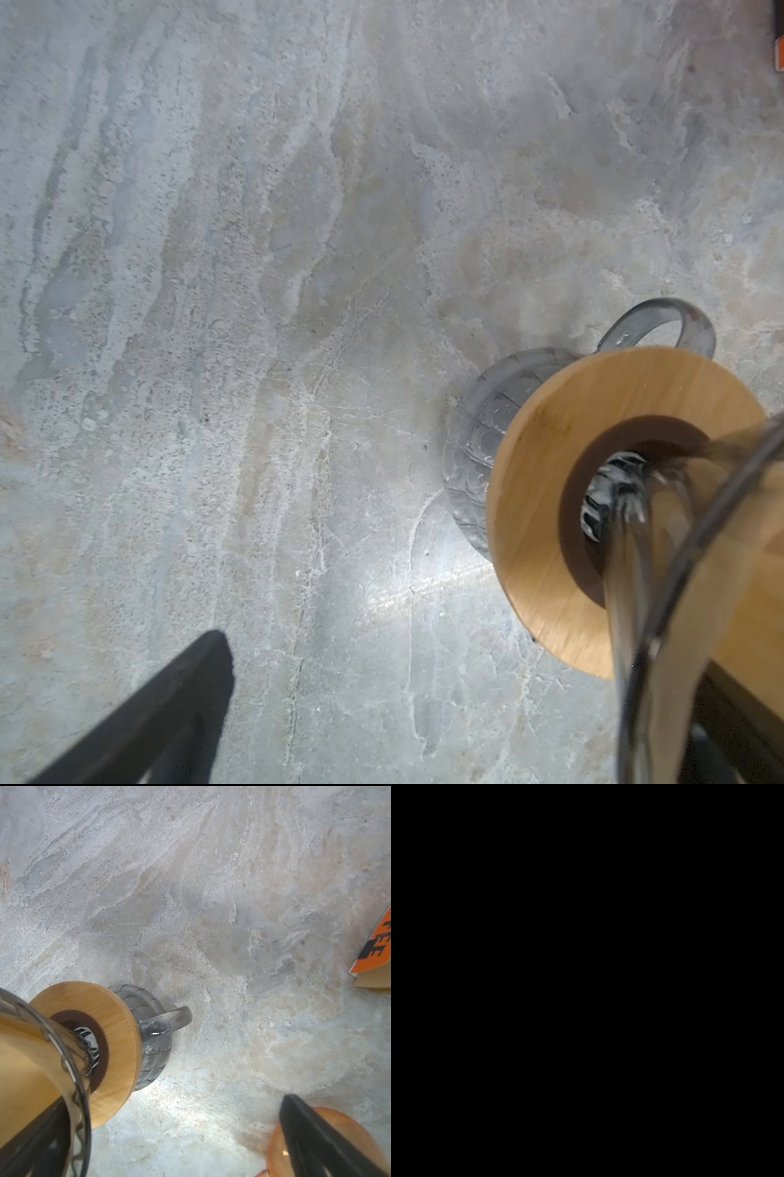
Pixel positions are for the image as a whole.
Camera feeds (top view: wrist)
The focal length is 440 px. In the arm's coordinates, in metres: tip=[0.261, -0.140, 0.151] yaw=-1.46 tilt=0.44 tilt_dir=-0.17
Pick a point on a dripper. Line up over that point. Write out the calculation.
Dripper: pixel (534, 475)
Where the gripper would land: (407, 491)
Gap right in the picture ≈ 0.033 m
Gap up in the picture ≈ 0.028 m
Picture right, in the arm's axes = (cos(yaw), sin(yaw)) = (cos(-1.46), sin(-1.46)) = (0.111, -0.994)
Picture up, in the arm's axes = (-sin(yaw), cos(yaw)) = (0.994, 0.111)
Move = gap right × picture right + gap up × picture up = 0.033 × (0.111, -0.994) + 0.028 × (0.994, 0.111) = (0.031, -0.030) m
Target = tip + move = (0.261, -0.140) + (0.031, -0.030) = (0.292, -0.170) m
Length of the move = √(0.031² + (-0.030)²) = 0.043 m
Already lined up (within 0.02 m)? 0.043 ≥ 0.02, so no
